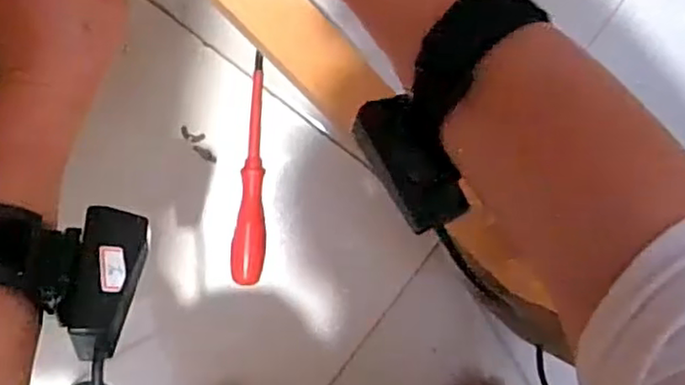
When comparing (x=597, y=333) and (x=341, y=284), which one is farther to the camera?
(x=341, y=284)

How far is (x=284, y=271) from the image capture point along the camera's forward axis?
1.822ft

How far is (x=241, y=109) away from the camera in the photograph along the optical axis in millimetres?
538

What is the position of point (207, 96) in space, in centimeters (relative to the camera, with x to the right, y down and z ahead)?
(-11.0, -7.9, 53.6)

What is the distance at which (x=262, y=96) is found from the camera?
541mm

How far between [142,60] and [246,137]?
10.3 cm

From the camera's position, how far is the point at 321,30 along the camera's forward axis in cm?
43.9

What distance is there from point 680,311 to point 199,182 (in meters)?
0.404

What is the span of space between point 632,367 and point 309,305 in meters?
0.364

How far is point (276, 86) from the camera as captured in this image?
54.3 cm

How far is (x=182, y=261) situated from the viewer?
0.547 metres

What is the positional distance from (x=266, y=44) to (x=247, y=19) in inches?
0.78

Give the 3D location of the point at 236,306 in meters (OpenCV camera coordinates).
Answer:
(-0.090, 0.096, 0.554)

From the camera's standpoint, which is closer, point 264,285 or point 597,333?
point 597,333

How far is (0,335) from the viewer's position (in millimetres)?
281

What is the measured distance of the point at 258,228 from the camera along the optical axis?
542 millimetres

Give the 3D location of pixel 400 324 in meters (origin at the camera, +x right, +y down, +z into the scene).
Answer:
(0.049, 0.114, 0.564)

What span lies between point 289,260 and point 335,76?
0.179 meters

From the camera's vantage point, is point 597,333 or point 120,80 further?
point 120,80

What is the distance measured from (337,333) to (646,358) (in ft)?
1.195

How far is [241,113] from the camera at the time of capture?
0.538 m
